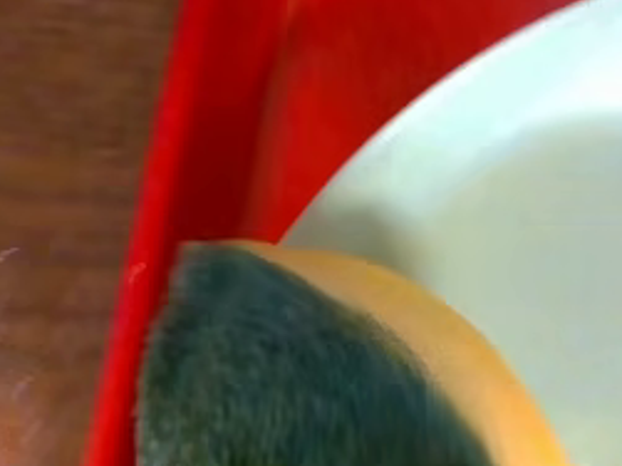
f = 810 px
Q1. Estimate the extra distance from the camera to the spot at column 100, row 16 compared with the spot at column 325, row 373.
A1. about 3 centimetres

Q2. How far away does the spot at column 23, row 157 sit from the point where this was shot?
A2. about 13 centimetres

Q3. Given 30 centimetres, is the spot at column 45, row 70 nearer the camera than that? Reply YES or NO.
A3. YES

